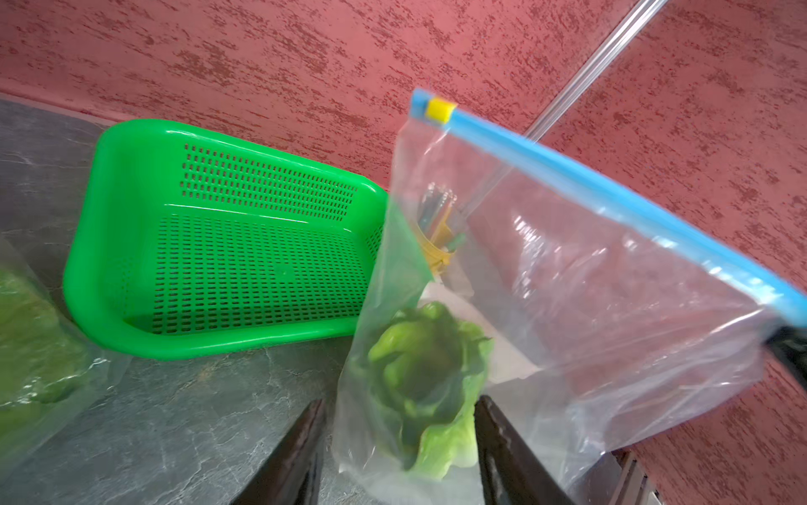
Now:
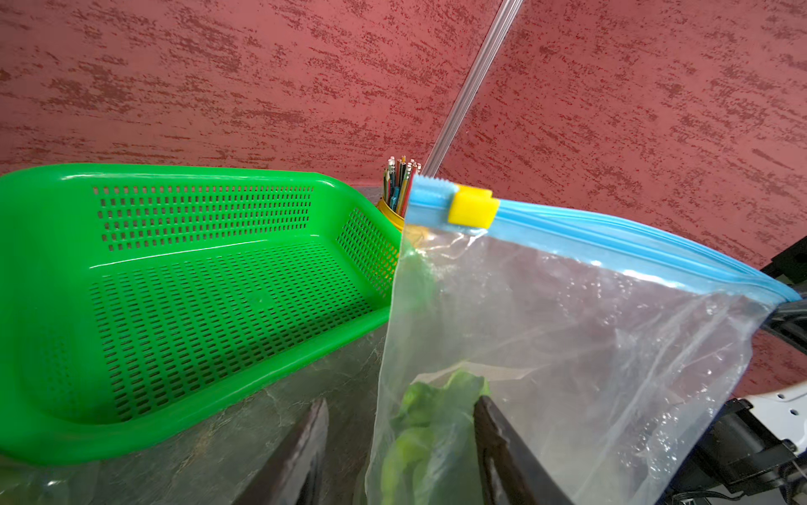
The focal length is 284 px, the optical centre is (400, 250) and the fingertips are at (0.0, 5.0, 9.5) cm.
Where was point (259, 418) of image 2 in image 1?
[253, 371]
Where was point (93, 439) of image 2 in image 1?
[131, 338]
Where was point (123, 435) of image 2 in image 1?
[152, 344]
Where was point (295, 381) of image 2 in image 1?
[291, 352]
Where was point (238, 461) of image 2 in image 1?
[227, 399]
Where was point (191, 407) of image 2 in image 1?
[205, 341]
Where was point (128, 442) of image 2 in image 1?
[154, 351]
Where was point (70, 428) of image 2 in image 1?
[120, 323]
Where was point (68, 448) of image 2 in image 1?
[116, 339]
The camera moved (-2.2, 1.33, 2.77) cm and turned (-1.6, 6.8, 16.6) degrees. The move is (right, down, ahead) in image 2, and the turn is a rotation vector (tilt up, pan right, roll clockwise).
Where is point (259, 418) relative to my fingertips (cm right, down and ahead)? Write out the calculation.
Match in image 1: (253, 371)
Lens distortion: small
Corrected for the turn = (253, 371) rotated by (1.6, -6.8, -16.6) degrees = (253, 413)
Parallax in x = 253 - 259 = -6 px, too small to triangulate
Depth ≈ 26.7 cm
Right of the camera ≈ -13.3 cm
Down from the camera ≈ 14.9 cm
From the fingertips = (right, down, depth) - fingertips = (-13.3, 14.9, 26.7) - (0.0, 5.0, 9.5) = (-13.3, 9.9, 17.2) cm
Would closing now pinch that exact spot? no
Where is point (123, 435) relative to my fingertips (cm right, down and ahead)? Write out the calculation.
Match in image 1: (152, 344)
Lens distortion: small, but non-square pixels can throw off triangulation
Depth ≈ 14.9 cm
Right of the camera ≈ -14.6 cm
Down from the camera ≈ 9.1 cm
From the fingertips = (right, down, depth) - fingertips = (-14.6, 9.1, 14.9) - (0.0, 5.0, 9.5) = (-14.6, 4.1, 5.4) cm
Would closing now pinch that exact spot? no
